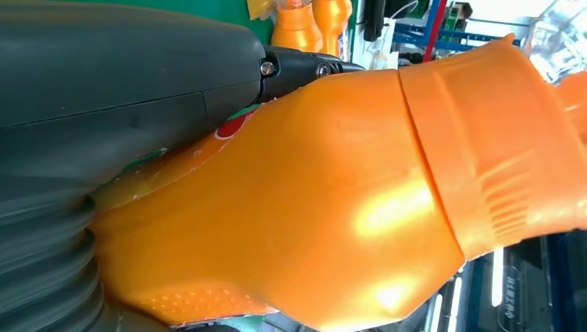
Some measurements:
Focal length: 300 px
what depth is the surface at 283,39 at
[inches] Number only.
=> 17
